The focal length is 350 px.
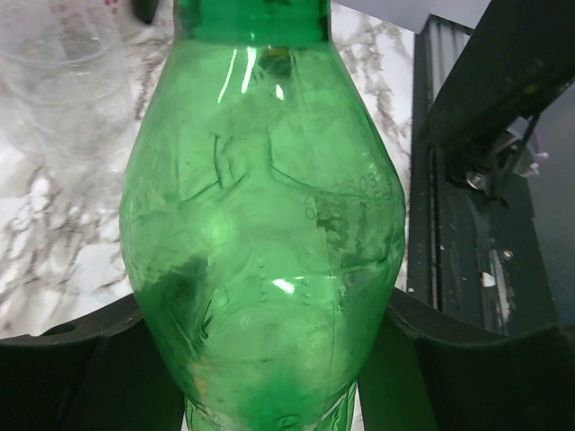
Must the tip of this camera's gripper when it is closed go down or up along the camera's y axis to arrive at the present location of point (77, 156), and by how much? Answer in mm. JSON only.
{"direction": "up", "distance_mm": 61}

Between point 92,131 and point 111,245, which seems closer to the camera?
point 92,131

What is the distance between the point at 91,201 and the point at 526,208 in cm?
47.3

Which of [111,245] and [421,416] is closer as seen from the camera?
[421,416]

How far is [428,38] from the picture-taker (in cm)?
62.6

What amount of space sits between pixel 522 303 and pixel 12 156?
0.494m

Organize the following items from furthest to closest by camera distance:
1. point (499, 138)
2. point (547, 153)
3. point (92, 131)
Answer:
point (547, 153) > point (499, 138) > point (92, 131)

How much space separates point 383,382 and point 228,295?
0.159 ft

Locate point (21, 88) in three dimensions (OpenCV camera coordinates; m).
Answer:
(-0.143, -0.070, 0.185)

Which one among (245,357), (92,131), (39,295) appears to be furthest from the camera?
(39,295)

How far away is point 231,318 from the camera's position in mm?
66

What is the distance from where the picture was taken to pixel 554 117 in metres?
0.562

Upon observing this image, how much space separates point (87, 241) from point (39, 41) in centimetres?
15.7

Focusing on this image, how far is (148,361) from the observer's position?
0.088 metres

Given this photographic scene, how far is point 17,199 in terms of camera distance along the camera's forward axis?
28.4 cm

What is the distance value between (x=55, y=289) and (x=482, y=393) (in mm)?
288

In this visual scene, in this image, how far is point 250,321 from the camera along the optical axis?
6.6cm

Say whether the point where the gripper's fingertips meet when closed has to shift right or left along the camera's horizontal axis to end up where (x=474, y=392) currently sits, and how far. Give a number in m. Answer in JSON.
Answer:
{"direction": "right", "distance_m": 0.033}

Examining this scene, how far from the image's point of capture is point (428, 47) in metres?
0.607

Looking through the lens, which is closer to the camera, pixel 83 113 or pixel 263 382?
pixel 263 382

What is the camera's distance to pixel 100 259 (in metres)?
0.274

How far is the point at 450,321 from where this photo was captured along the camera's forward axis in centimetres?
8.0

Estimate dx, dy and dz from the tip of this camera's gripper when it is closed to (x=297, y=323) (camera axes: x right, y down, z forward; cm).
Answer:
(0.8, 0.1, -8.4)

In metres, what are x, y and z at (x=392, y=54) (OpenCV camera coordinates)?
(0.162, -0.262, 0.553)

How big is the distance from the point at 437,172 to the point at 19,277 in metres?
0.427

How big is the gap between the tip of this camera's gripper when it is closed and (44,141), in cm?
18.0

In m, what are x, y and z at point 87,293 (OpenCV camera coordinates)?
(-0.150, 0.054, 0.259)
